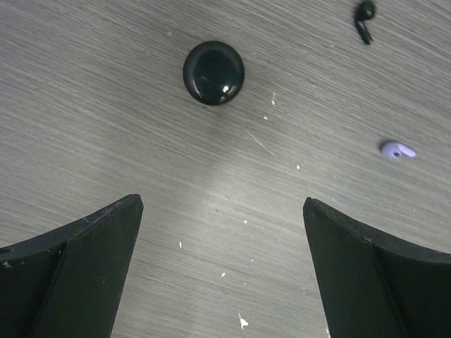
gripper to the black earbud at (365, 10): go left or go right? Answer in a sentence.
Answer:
The answer is right.
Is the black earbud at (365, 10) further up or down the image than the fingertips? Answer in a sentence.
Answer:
The black earbud at (365, 10) is further up in the image.
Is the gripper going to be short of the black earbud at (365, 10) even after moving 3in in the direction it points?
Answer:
yes
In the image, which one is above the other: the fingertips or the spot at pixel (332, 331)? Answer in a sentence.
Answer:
The fingertips appear above the spot at pixel (332, 331) in the image.
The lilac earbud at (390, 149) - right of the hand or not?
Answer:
yes
